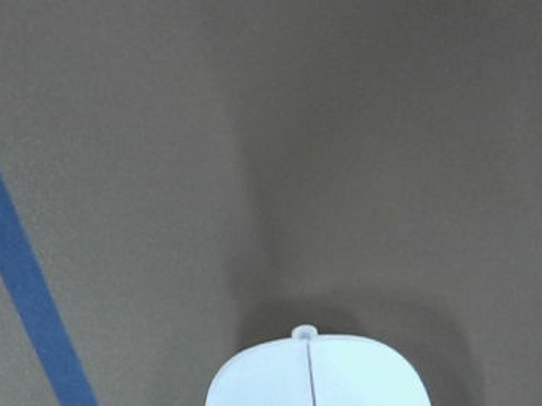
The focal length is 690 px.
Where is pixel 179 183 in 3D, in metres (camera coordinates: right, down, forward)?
(-0.022, -0.005, 0.165)

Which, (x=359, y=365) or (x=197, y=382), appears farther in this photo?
(x=197, y=382)

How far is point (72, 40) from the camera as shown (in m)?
0.149

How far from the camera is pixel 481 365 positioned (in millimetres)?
186

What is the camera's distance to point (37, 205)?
0.548 feet

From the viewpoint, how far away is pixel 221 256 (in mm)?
174

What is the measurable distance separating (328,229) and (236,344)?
0.137 ft

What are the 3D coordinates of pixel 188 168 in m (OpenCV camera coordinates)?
(-0.020, -0.008, 0.163)

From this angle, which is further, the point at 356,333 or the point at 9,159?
the point at 356,333

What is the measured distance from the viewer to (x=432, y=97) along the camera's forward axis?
6.14 inches

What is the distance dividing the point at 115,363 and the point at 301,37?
0.329ft

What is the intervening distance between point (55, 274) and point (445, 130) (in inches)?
4.03

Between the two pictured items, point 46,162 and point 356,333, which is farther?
point 356,333

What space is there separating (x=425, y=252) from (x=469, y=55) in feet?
0.161

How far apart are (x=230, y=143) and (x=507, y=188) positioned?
2.63 inches

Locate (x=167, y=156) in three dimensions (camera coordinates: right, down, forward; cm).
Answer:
(-2.4, -1.1, 16.2)

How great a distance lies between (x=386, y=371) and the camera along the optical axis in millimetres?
165

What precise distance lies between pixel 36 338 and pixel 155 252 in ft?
0.139

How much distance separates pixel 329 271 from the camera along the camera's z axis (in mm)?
175

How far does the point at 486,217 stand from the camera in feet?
0.552

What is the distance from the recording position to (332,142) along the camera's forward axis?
0.160 meters
